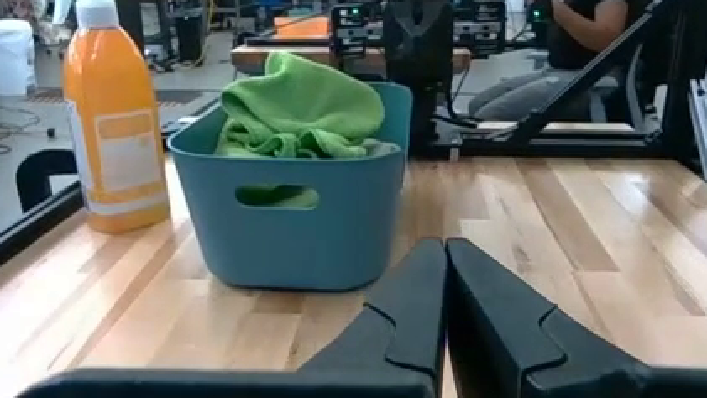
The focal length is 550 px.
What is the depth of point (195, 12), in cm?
530.9
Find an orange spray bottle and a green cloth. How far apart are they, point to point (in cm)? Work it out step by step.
Orange spray bottle: at (111, 99), depth: about 49.6 cm
Green cloth: at (304, 113), depth: about 48.8 cm
Offset across the image: about 18.0 cm
Depth offset = 49.6 - 48.8 = 0.8 cm
Distance = sqrt(offset across the image^2 + depth offset^2) = sqrt(18.0^2 + 0.8^2) = 18.0 cm
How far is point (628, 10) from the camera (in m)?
2.083
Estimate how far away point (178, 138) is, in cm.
43.5
